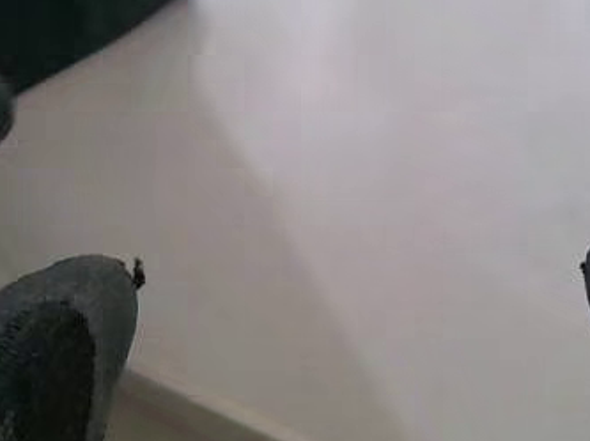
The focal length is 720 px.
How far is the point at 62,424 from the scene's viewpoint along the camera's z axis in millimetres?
77

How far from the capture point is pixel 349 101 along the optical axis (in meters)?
0.52

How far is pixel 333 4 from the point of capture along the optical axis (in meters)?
0.48

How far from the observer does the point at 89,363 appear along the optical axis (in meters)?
0.08

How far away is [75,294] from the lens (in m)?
0.08

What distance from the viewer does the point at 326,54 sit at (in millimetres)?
506

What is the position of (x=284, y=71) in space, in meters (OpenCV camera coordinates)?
(-0.007, -0.113, 0.540)

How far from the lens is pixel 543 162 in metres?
0.46

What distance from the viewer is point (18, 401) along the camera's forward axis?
0.07 m

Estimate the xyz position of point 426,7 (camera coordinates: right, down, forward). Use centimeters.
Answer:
(8.3, -13.3, 44.0)

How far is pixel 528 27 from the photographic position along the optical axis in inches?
16.16
